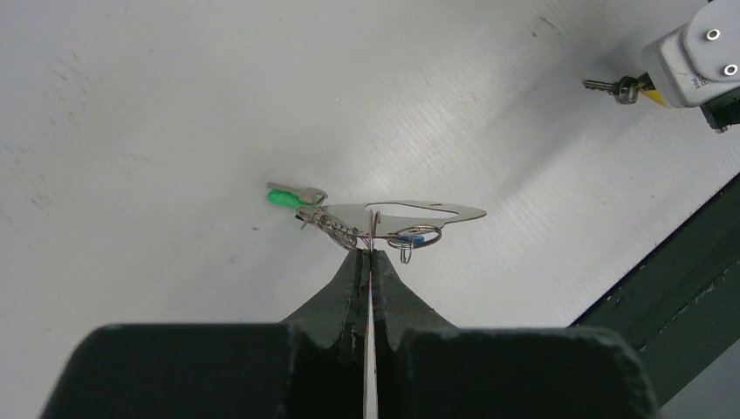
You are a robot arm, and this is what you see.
From where the picture was taken, point (282, 332) is about 34 millimetres away.
Measured point to point, point (184, 224) and point (61, 271) are 118 millimetres apart.
The distance from the camera to point (569, 267) is 362 millimetres.
Point (631, 62) sits 346 millimetres from the camera.
A straight line from point (691, 60) to point (282, 332) would be 247 millimetres long.
Looking through the camera, point (127, 236) is about 336 millimetres away.
